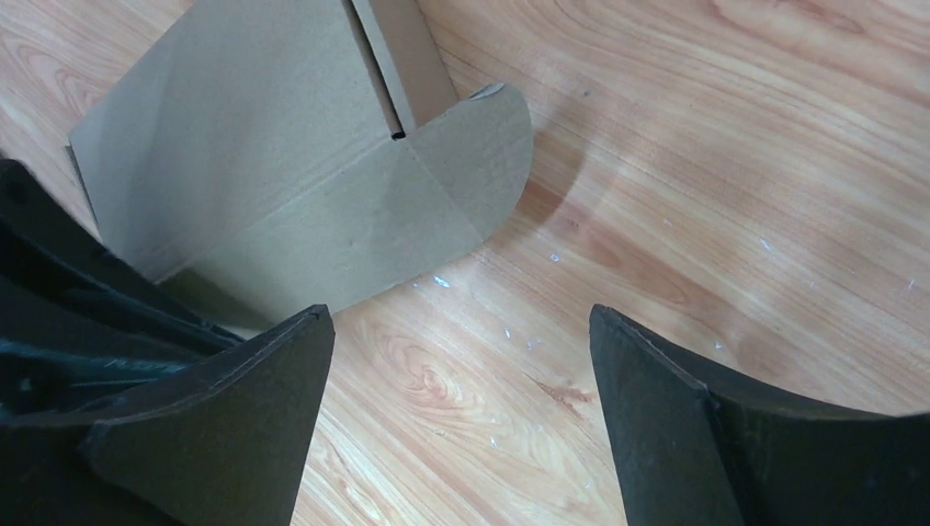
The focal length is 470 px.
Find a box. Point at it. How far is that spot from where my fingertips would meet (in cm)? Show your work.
Where the fingertips would meet: pixel (441, 317), depth ≈ 14.9 cm
Box: pixel (295, 172), depth ≈ 16.5 cm
Forward = object depth − fingertip depth = 16.5 − 14.9 = 1.6 cm
Right of the fingertips ≈ -5.2 cm
Down from the fingertips ≈ -4.9 cm
Distance = √(forward² + right² + down²) = √(1.6² + (-5.2)² + (-4.9)²) = 7.3 cm
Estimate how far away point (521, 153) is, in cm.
15.0
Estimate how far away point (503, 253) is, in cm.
20.2
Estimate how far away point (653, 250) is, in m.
0.178
